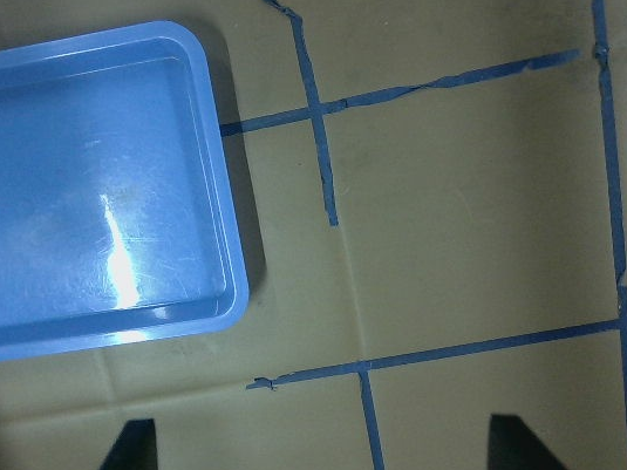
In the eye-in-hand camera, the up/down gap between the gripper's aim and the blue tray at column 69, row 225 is 2.6 cm up.
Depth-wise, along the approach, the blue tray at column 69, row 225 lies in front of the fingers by 34.7 cm.
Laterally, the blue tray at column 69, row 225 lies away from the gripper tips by 20.6 cm to the left.
